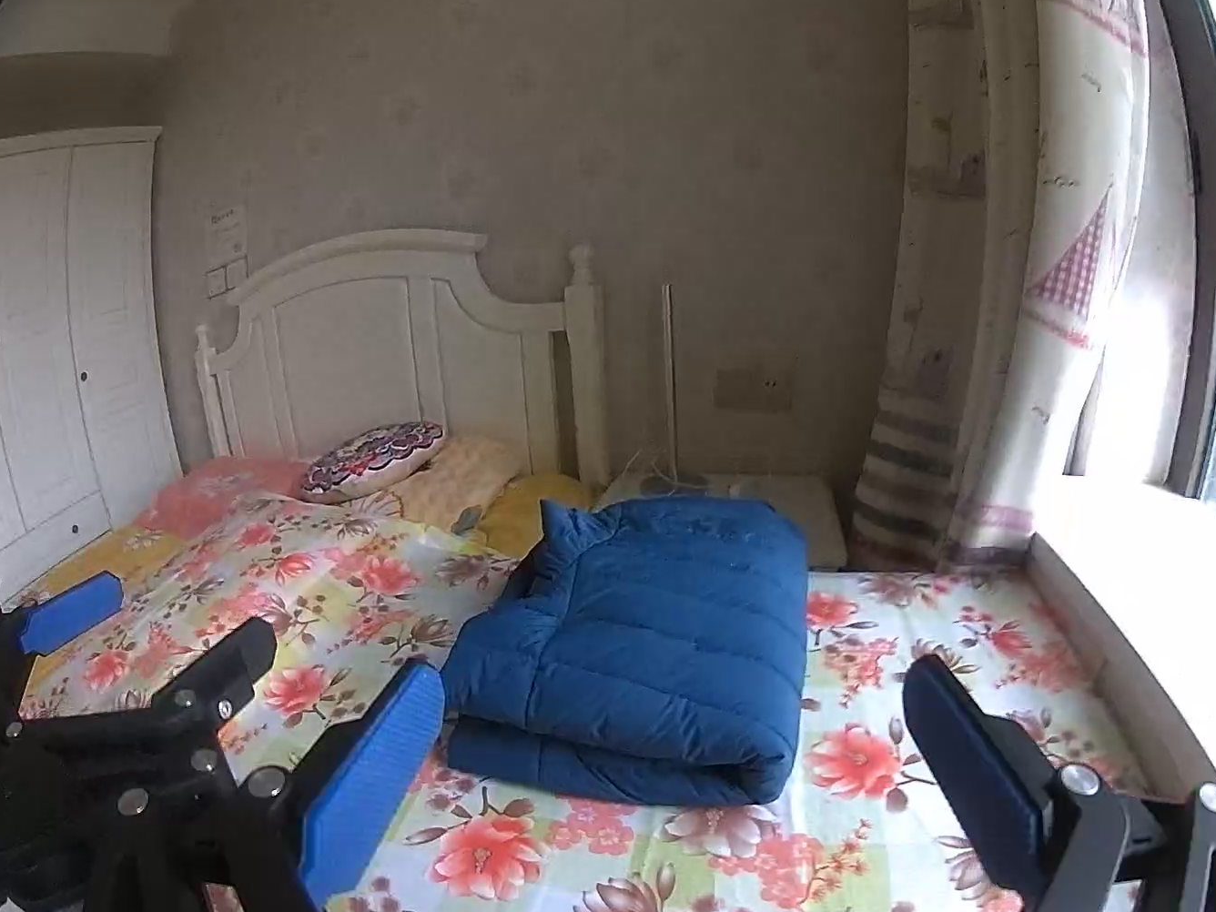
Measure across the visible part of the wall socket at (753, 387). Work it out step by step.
Real size ≈ 18.4 cm
Edges: (715, 387), (794, 389)
Apparent size = √((794 - 715)² + (389 - 387)²) = 79 px
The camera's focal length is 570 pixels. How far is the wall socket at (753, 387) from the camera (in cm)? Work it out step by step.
Depth = focal length · real size / apparent size = 570 · 18.4 / 79 = 132.8 cm
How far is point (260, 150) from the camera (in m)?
1.155
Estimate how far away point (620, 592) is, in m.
0.428
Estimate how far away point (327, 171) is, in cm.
117.6
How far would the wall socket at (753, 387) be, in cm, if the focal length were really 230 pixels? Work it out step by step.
Depth = focal length · real size / apparent size = 230 · 18.4 / 79 = 53.6 cm
